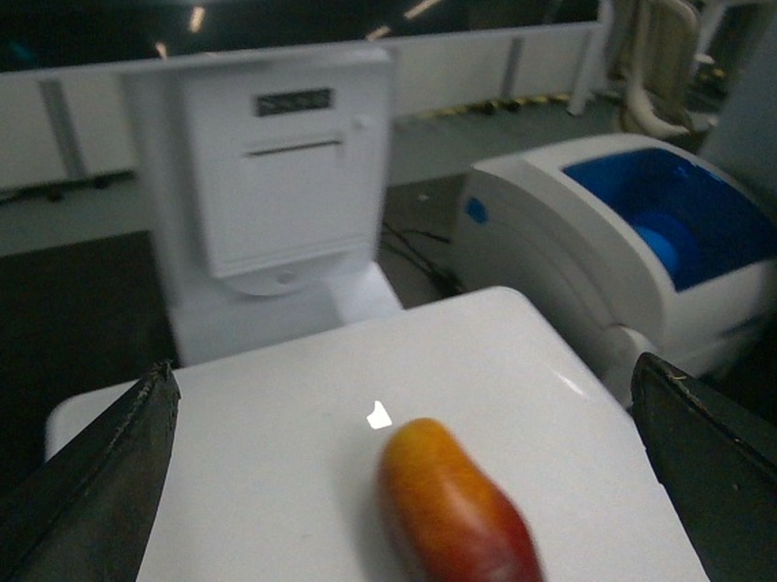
The side-to-side move that centers the gripper on the scale plate is 2.5 in left.
The gap from the gripper tips to the mango is around 7.1 in.
Along where the gripper points, the separation between its tips and the scale plate is 5.4 in.
